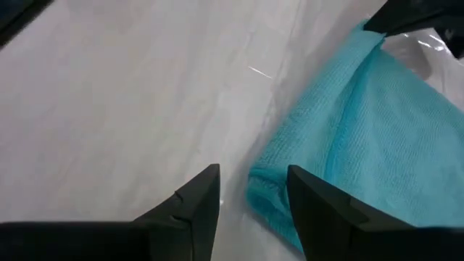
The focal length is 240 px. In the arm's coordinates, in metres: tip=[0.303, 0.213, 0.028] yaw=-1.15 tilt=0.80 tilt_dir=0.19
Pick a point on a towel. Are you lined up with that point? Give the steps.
Towel: pixel (370, 133)
Where the gripper would land if lowered straight down: (232, 188)
Error right in the picture: about 0.111 m
Error up in the picture: about 0.047 m
Picture right, in the arm's axes = (cos(yaw), sin(yaw)) = (cos(-1.15), sin(-1.15)) = (0.408, -0.913)
Picture up, in the arm's axes = (-sin(yaw), cos(yaw)) = (0.913, 0.408)
Move = error right * picture right + error up * picture up = 0.111 * (0.408, -0.913) + 0.047 * (0.913, 0.408) = (0.088, -0.082) m
Goal = tip + move = (0.303, 0.213) + (0.088, -0.082) = (0.391, 0.131) m
Distance to move = sqrt(0.088^2 + (-0.082)^2) = 0.120 m
Lined up (within 0.02 m)? 0.120 >= 0.02, so no
